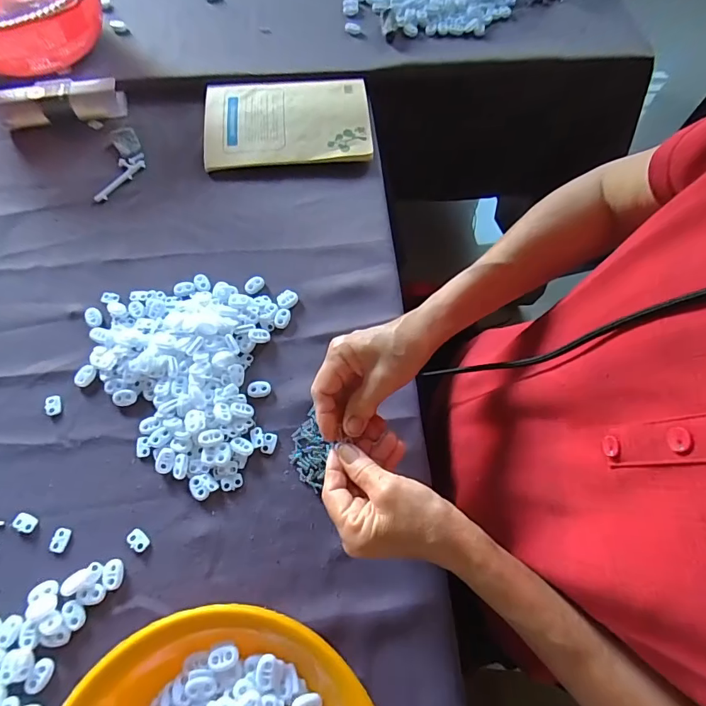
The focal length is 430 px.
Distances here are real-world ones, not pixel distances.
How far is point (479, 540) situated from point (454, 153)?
62.1cm

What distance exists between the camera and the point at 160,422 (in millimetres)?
406

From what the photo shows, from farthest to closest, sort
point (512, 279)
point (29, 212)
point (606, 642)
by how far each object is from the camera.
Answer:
point (29, 212)
point (512, 279)
point (606, 642)

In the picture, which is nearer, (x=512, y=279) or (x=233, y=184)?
(x=512, y=279)

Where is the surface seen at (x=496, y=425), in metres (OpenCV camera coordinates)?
(0.122, 0.061, 0.368)

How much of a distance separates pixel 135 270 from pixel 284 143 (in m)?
0.240

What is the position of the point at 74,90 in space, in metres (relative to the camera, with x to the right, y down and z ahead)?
(-0.356, -0.336, 0.551)

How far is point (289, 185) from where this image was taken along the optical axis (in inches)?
20.97

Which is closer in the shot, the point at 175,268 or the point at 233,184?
the point at 175,268

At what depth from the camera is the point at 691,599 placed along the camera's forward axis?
206 millimetres

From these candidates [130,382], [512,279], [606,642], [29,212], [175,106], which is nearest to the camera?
[606,642]

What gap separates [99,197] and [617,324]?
1.847ft

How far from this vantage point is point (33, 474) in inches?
15.56

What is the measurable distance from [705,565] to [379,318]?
321 mm

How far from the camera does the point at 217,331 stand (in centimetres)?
42.9

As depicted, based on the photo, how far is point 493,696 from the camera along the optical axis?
57.9cm

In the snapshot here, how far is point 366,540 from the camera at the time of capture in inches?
11.45

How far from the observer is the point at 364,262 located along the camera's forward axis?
49.0cm

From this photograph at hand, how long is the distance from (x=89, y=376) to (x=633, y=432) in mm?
459

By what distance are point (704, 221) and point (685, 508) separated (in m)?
0.151

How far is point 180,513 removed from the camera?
0.381 metres

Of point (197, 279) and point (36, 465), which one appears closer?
point (36, 465)

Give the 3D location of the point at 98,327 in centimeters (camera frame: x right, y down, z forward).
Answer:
(-26.4, -2.6, 44.6)
